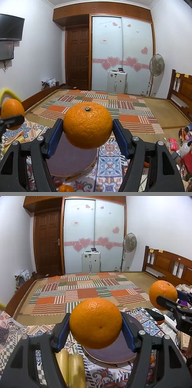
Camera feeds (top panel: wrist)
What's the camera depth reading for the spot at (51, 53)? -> 2.01 meters
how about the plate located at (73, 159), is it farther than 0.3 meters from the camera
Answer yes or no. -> no
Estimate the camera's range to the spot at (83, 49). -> 2.44 meters
